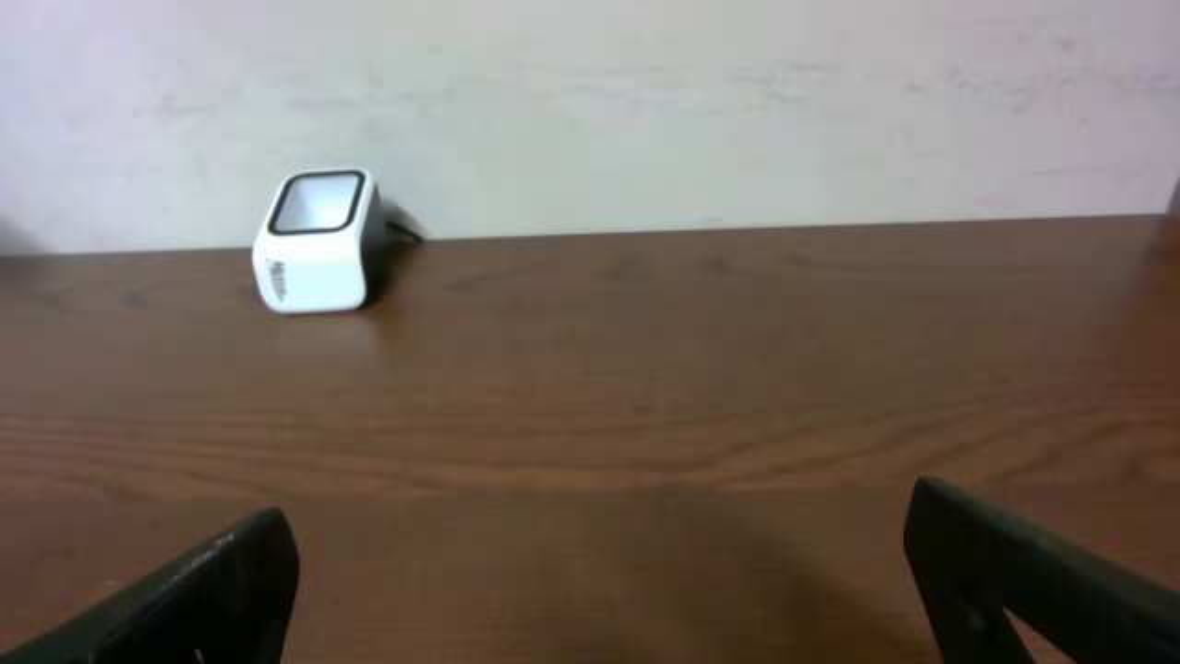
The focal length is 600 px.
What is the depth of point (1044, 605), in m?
0.067
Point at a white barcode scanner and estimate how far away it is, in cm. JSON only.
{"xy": [321, 237], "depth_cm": 47.3}
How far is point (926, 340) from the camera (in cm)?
41.7
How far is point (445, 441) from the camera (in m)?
0.354
